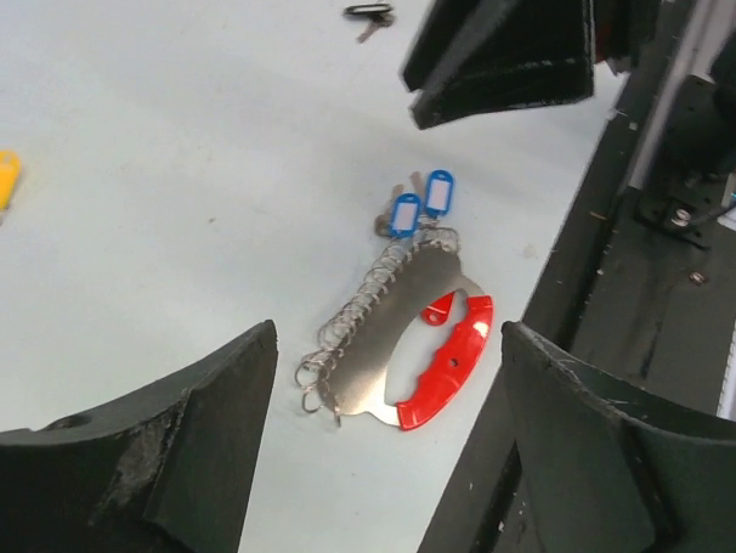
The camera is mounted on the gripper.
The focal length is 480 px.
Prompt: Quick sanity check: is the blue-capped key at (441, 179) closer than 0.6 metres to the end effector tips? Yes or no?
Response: yes

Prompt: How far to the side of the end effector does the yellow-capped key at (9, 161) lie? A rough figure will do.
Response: left 0.28 metres

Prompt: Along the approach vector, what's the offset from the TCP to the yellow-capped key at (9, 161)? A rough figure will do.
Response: 0.21 metres

